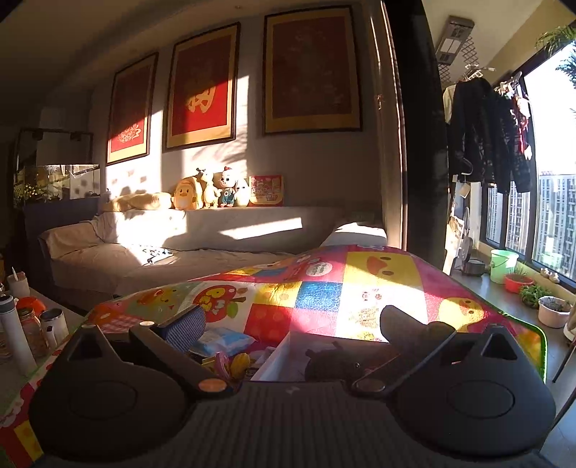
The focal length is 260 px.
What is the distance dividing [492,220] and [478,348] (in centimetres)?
402.4

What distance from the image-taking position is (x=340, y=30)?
149.0 centimetres

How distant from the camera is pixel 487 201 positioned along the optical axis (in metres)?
3.104

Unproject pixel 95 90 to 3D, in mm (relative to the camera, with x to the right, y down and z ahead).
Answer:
(-2341, -1823, 2169)

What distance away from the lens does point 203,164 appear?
6.404 feet

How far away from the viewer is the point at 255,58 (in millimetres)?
1693

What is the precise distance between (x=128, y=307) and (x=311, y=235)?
1.106 meters

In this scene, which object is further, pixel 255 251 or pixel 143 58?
pixel 143 58

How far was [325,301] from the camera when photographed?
1.954 ft

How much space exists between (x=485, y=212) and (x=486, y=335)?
4.163m

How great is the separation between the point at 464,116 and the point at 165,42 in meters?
2.629

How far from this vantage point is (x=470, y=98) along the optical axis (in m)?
1.373

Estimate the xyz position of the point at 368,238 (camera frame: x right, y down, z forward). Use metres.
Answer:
(0.293, -0.015, 1.003)

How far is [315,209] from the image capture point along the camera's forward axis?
5.320 ft

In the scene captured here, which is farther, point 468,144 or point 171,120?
point 171,120

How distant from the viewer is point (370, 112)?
1.561 metres

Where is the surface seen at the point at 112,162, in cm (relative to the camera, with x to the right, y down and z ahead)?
(-184.7, -82.1, 222.3)

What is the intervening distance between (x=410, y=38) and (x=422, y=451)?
69.18 inches

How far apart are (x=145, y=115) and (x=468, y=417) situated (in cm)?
271.8

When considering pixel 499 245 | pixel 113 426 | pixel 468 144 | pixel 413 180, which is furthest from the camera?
pixel 499 245

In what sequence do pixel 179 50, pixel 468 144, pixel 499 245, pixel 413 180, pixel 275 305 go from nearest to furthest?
1. pixel 275 305
2. pixel 413 180
3. pixel 468 144
4. pixel 179 50
5. pixel 499 245

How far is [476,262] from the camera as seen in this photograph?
2.438m

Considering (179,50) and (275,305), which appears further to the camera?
(179,50)
